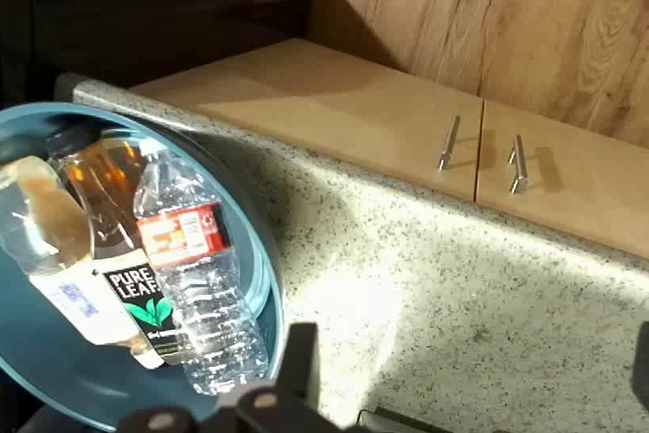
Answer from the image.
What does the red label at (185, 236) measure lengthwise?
2.3 inches.
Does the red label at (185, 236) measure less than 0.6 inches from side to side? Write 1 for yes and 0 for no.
0
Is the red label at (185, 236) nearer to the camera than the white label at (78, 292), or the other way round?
The red label.
